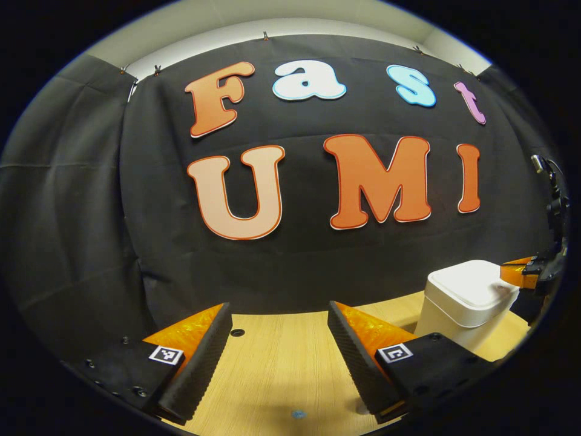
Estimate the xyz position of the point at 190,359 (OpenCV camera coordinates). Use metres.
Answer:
(-0.045, 0.075, 0.058)

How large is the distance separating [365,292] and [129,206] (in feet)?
2.912

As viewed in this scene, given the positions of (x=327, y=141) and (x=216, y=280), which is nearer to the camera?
(x=327, y=141)

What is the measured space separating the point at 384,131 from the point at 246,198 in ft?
1.566

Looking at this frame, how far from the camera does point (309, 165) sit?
50.9 cm

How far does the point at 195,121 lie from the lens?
1.691 feet

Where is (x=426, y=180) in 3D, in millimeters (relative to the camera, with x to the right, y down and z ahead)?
(429, -136, 491)

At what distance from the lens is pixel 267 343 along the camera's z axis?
45.0cm

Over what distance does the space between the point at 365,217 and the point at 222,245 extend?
0.433 metres

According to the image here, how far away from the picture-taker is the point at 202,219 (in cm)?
55.3

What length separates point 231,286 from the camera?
0.578m

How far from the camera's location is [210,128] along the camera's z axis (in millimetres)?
515

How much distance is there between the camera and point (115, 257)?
40.5 cm

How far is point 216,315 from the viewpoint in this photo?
0.114 m

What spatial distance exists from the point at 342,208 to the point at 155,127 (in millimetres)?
719

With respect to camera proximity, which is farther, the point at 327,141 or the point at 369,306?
the point at 369,306

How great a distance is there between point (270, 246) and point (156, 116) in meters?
0.698

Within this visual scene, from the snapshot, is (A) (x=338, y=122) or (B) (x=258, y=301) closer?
(A) (x=338, y=122)

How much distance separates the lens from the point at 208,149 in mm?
521

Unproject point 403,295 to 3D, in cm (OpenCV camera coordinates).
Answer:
(44.0, 33.1, 59.4)

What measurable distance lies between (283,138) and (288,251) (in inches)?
14.29
